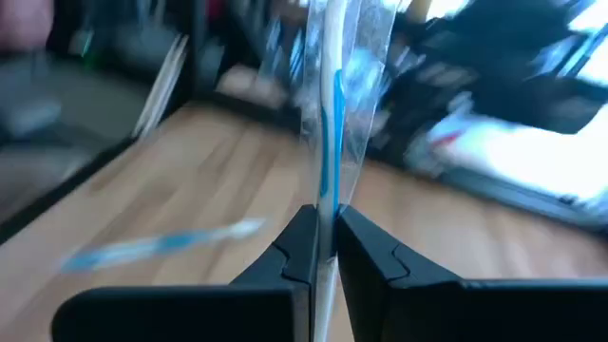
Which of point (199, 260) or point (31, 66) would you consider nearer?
point (199, 260)

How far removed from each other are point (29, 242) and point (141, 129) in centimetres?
20.6

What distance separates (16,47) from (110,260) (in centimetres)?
45.2

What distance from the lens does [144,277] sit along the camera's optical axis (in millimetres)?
282

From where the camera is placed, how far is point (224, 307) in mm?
34

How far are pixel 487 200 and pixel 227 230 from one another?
410 mm

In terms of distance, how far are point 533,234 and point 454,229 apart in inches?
5.34

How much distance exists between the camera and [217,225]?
347 millimetres

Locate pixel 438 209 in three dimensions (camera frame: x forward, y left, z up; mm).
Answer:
(454, -200, -62)

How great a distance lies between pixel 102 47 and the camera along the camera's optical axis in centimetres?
56.8

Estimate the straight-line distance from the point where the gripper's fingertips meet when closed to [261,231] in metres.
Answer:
0.26

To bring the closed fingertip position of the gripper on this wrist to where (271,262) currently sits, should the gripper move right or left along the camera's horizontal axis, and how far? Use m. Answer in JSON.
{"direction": "left", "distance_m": 0.017}

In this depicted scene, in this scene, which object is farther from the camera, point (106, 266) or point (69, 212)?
point (69, 212)

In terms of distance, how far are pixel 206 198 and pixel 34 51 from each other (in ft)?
1.43

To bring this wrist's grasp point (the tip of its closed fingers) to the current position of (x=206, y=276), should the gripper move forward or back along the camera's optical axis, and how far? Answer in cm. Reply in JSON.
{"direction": "forward", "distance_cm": 18.7}

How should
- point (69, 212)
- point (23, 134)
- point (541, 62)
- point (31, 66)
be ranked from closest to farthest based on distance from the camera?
1. point (541, 62)
2. point (69, 212)
3. point (23, 134)
4. point (31, 66)

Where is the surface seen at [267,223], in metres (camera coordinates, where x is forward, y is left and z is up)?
(0.367, 0.041, -0.066)

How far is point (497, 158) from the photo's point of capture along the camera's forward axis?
580mm

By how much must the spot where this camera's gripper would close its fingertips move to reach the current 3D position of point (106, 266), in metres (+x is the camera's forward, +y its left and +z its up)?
(0.173, 0.191, -0.073)

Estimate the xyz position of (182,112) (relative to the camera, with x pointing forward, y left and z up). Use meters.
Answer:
(0.505, 0.195, 0.090)

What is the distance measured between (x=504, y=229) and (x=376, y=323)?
481mm

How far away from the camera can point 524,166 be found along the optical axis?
57.4 cm

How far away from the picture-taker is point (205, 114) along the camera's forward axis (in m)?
0.52

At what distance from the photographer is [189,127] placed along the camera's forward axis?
480mm

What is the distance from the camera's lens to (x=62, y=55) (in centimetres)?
54.4

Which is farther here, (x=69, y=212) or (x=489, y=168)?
(x=489, y=168)

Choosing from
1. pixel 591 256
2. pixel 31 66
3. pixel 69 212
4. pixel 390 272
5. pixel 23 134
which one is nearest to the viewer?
pixel 390 272
